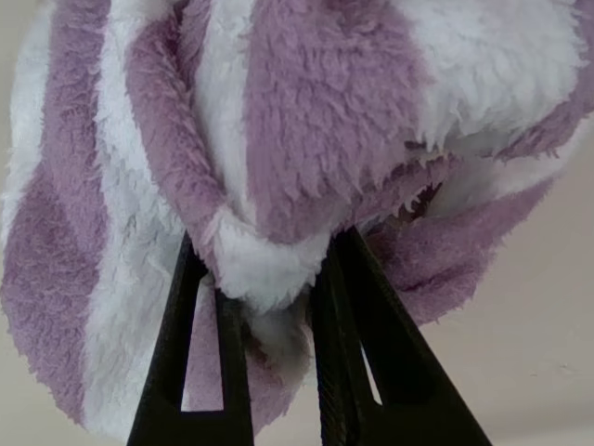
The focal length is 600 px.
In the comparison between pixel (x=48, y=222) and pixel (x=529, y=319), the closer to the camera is pixel (x=48, y=222).
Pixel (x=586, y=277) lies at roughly 20 cm from the camera.
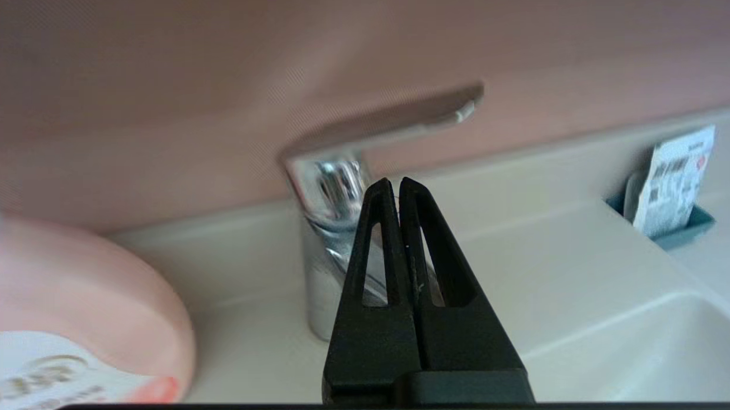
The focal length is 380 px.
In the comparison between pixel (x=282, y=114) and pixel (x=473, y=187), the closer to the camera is pixel (x=282, y=114).
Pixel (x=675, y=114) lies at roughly 37 cm from the camera.
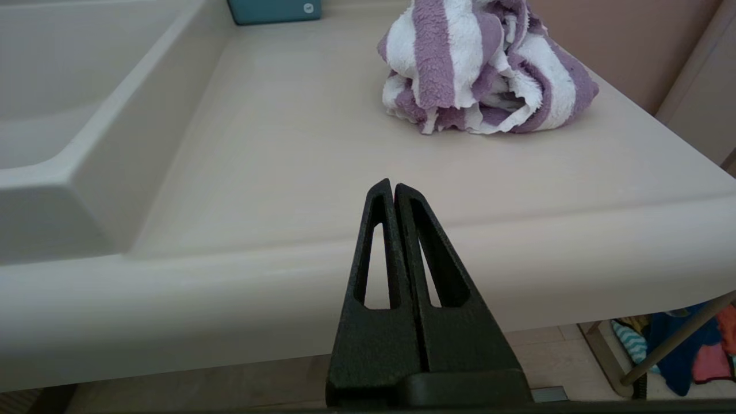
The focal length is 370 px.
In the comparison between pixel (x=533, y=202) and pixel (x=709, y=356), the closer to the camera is pixel (x=533, y=202).
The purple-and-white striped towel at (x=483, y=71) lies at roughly 24 cm from the camera.
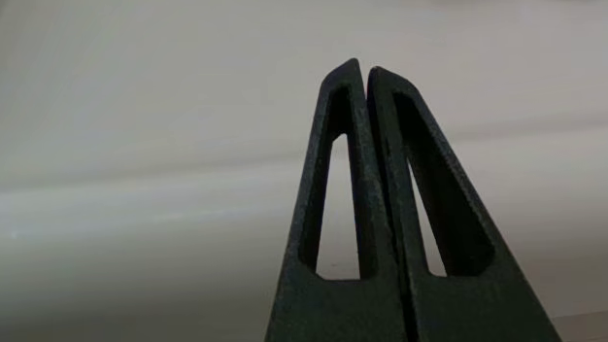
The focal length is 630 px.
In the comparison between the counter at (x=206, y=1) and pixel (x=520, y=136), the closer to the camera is pixel (x=520, y=136).
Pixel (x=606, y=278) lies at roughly 21 cm from the camera.
